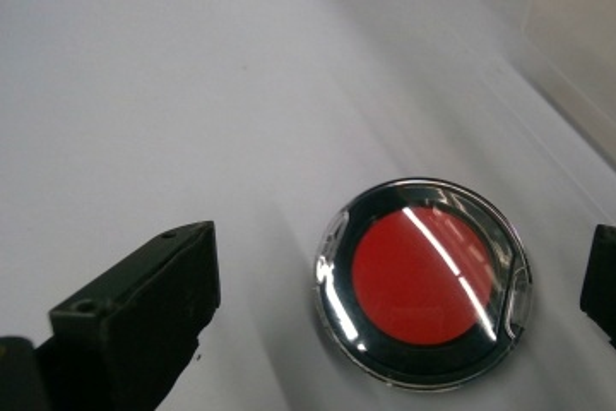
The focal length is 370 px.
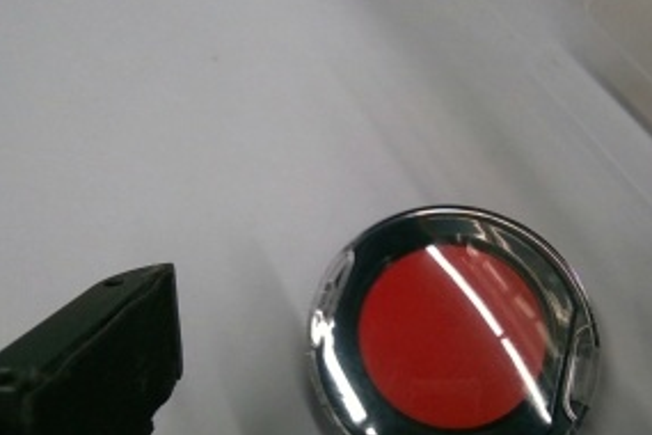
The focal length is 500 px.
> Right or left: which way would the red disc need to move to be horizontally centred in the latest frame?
left
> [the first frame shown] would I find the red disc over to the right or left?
right
